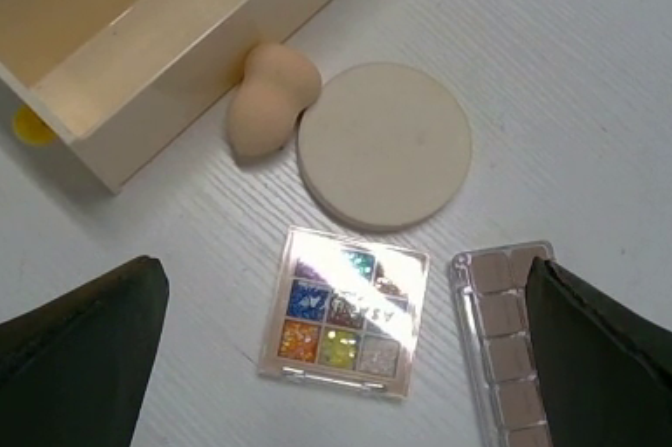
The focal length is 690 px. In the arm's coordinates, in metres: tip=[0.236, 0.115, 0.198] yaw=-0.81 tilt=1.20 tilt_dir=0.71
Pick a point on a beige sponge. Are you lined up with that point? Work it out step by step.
Beige sponge: pixel (273, 95)
Spot straight below the gripper: (309, 350)
Gap right in the picture ~ -0.022 m
Gap up in the picture ~ 0.116 m
Picture right, in the arm's axes = (cos(yaw), sin(yaw)) = (cos(-0.81), sin(-0.81)) = (0.689, -0.724)
Picture up, in the arm's axes = (-sin(yaw), cos(yaw)) = (0.724, 0.689)
Move = gap right * picture right + gap up * picture up = -0.022 * (0.689, -0.724) + 0.116 * (0.724, 0.689) = (0.069, 0.096) m
Goal = tip + move = (0.236, 0.115) + (0.069, 0.096) = (0.305, 0.211) m
Length of the move = sqrt(0.069**2 + 0.096**2) = 0.118 m
Lined up (within 0.02 m)? 0.118 >= 0.02, so no
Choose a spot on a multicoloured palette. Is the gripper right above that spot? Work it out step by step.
Multicoloured palette: pixel (346, 311)
Spot straight below the gripper: (309, 350)
Gap right in the picture ~ 0.018 m
Gap up in the picture ~ 0.019 m
Picture right, in the arm's axes = (cos(yaw), sin(yaw)) = (cos(-0.81), sin(-0.81)) = (0.689, -0.724)
Picture up, in the arm's axes = (-sin(yaw), cos(yaw)) = (0.724, 0.689)
Move = gap right * picture right + gap up * picture up = 0.018 * (0.689, -0.724) + 0.019 * (0.724, 0.689) = (0.026, 0.000) m
Goal = tip + move = (0.236, 0.115) + (0.026, 0.000) = (0.262, 0.115) m
Length of the move = sqrt(0.026**2 + 0.000**2) = 0.026 m
Lined up (within 0.02 m)? 0.026 >= 0.02, so no
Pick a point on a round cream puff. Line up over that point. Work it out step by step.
Round cream puff: pixel (384, 142)
Spot straight below the gripper: (309, 350)
Gap right in the picture ~ 0.035 m
Gap up in the picture ~ 0.103 m
Picture right, in the arm's axes = (cos(yaw), sin(yaw)) = (cos(-0.81), sin(-0.81)) = (0.689, -0.724)
Picture up, in the arm's axes = (-sin(yaw), cos(yaw)) = (0.724, 0.689)
Move = gap right * picture right + gap up * picture up = 0.035 * (0.689, -0.724) + 0.103 * (0.724, 0.689) = (0.099, 0.046) m
Goal = tip + move = (0.236, 0.115) + (0.099, 0.046) = (0.335, 0.161) m
Length of the move = sqrt(0.099**2 + 0.046**2) = 0.109 m
Lined up before the move (within 0.02 m)? 0.109 >= 0.02, so no
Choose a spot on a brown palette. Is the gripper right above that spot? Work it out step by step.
Brown palette: pixel (508, 405)
Spot straight below the gripper: (309, 350)
Gap right in the picture ~ 0.095 m
Gap up in the picture ~ -0.024 m
Picture right, in the arm's axes = (cos(yaw), sin(yaw)) = (cos(-0.81), sin(-0.81)) = (0.689, -0.724)
Picture up, in the arm's axes = (-sin(yaw), cos(yaw)) = (0.724, 0.689)
Move = gap right * picture right + gap up * picture up = 0.095 * (0.689, -0.724) + (-0.024) * (0.724, 0.689) = (0.048, -0.085) m
Goal = tip + move = (0.236, 0.115) + (0.048, -0.085) = (0.284, 0.030) m
Length of the move = sqrt(0.048**2 + (-0.085)**2) = 0.098 m
Lined up (within 0.02 m)? 0.098 >= 0.02, so no
